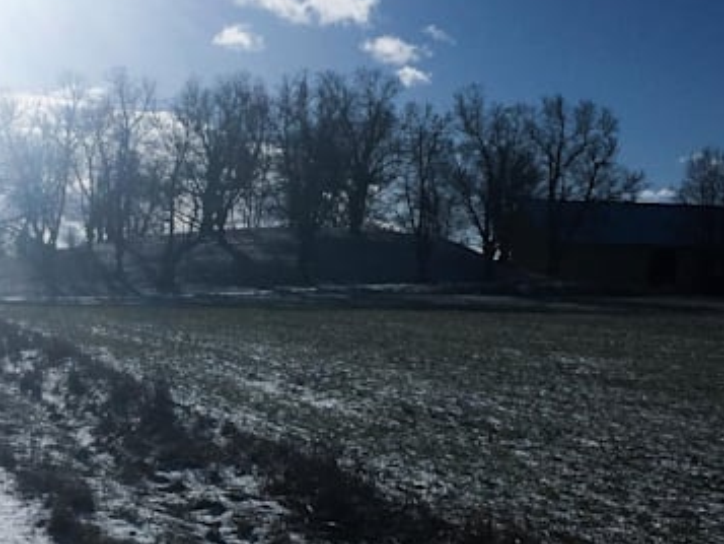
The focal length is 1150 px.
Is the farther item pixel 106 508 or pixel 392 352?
pixel 392 352

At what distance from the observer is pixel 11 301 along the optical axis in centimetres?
6477

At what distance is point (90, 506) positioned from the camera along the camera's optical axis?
31.2ft

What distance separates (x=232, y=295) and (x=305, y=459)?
220ft

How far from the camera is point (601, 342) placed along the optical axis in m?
39.2

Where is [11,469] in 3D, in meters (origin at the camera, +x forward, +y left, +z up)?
(11.24, 3.53, -1.98)

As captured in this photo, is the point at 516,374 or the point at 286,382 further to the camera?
the point at 516,374

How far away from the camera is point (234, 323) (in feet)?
146

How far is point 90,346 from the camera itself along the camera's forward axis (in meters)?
27.8

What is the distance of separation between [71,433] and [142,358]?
11.3 m

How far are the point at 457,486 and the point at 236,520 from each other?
2866mm

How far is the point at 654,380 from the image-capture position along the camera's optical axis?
25.3 meters

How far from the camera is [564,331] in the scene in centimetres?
4514

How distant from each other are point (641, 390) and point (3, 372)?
1251cm

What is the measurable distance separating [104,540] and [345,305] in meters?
59.6

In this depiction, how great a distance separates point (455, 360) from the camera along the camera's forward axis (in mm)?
29052

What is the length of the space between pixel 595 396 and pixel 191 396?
776cm

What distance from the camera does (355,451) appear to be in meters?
13.4

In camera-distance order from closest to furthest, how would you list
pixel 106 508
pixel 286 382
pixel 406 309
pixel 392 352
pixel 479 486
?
pixel 106 508 → pixel 479 486 → pixel 286 382 → pixel 392 352 → pixel 406 309

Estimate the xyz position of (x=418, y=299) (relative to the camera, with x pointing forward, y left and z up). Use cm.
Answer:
(7641, -372, -186)

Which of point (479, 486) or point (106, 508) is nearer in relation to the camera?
point (106, 508)

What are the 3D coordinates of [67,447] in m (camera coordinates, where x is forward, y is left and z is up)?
(13.02, 3.41, -2.03)

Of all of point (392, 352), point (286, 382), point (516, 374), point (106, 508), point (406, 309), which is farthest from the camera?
point (406, 309)
